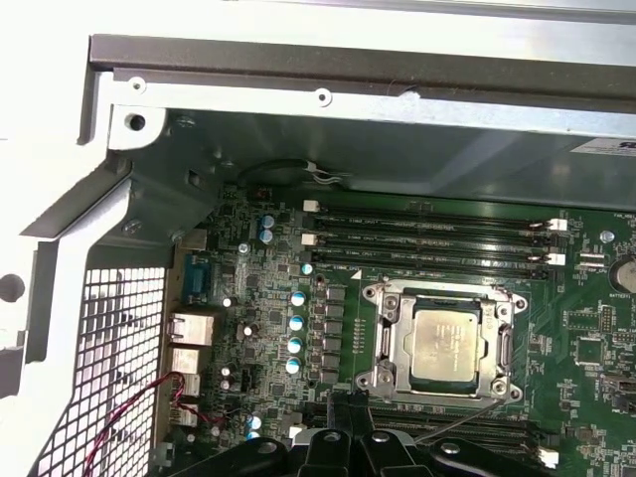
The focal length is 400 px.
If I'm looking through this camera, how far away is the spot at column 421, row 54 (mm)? 101
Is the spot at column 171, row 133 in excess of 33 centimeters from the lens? no
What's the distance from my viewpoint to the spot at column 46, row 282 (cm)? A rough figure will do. 12
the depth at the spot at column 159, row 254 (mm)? 205
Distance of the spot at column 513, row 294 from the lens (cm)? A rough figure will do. 24
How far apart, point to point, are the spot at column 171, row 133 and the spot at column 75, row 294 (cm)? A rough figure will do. 6
